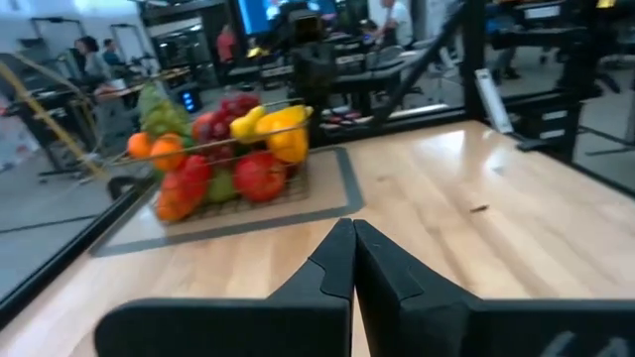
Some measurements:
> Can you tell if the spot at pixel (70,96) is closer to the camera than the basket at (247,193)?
no
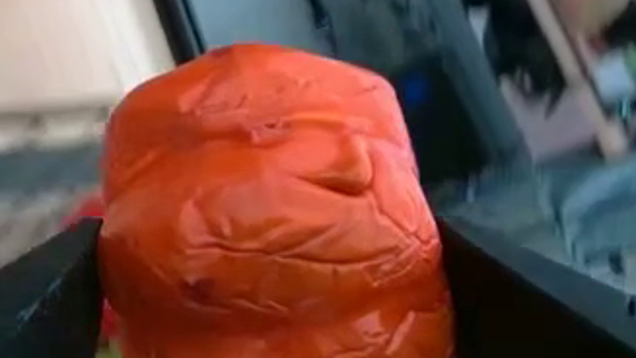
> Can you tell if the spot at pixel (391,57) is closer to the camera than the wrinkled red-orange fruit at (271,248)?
no
